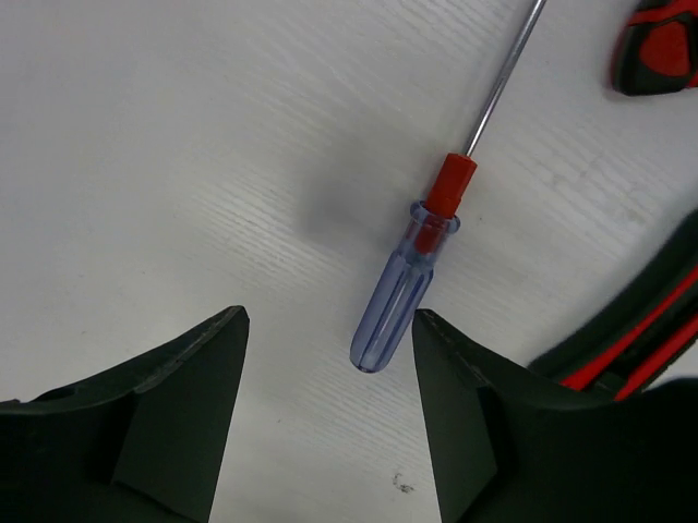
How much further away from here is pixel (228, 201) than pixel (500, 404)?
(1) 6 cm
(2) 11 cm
(2)
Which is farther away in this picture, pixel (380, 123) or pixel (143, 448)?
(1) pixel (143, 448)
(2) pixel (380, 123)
(2)
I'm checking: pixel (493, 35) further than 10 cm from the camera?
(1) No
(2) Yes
(2)
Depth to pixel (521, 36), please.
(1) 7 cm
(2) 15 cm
(2)
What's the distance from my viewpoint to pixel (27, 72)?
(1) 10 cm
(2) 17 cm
(2)
